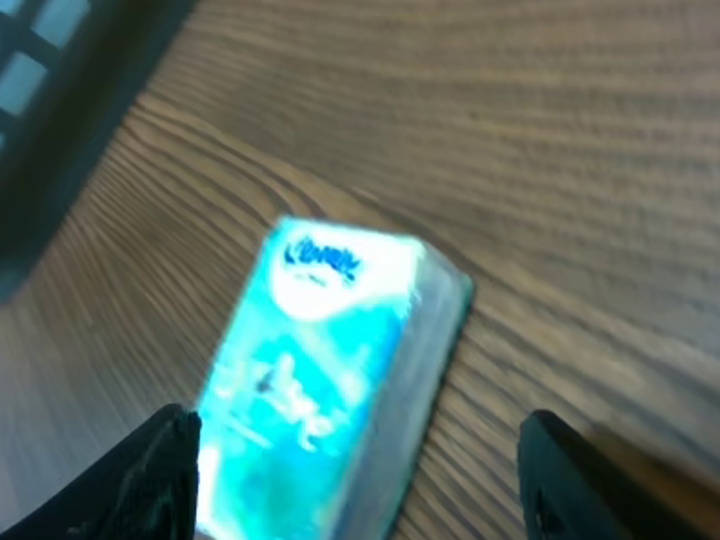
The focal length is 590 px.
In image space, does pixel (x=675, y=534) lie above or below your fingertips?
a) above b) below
b

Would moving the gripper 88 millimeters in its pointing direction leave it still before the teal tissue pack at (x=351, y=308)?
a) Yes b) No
b

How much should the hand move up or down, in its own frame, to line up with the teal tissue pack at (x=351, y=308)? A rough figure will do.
1 millimeter up

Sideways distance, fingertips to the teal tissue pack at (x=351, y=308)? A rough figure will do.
5 millimeters to the left

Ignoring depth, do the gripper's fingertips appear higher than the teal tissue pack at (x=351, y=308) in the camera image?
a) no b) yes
a

